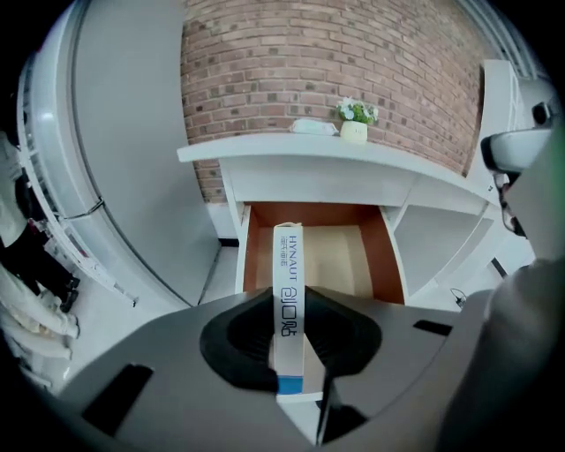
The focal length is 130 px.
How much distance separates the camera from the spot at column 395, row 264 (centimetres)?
Approximately 19.7 cm.
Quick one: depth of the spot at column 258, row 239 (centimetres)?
Approximately 31.6 cm.
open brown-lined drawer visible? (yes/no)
Yes.
